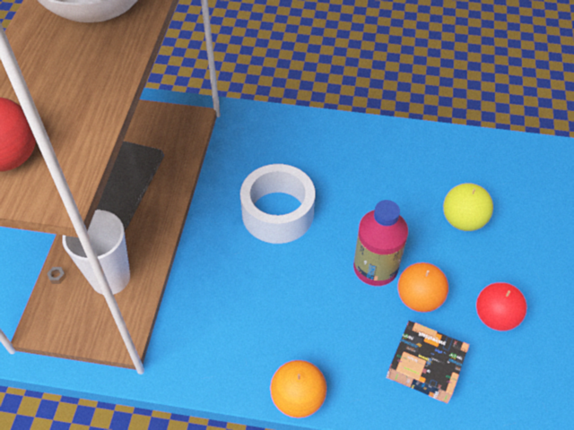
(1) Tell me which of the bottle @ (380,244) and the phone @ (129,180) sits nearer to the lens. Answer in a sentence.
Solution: Comparing the bottle @ (380,244) and the phone @ (129,180), the smaller distance from the camera belongs to the bottle.
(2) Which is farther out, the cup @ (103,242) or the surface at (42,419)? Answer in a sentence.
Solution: Comparing the surface at (42,419) and the cup @ (103,242), the more distant object is the surface at (42,419).
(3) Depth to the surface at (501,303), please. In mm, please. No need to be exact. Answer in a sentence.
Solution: The distance between the lens and the surface at (501,303) is 850 millimeters.
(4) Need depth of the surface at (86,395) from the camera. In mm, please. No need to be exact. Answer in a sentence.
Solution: The distance between the camera and the surface at (86,395) comes out to 852 millimeters.
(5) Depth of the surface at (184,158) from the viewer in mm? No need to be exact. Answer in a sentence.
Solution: The distance from the camera to the surface at (184,158) is 1033 millimeters.
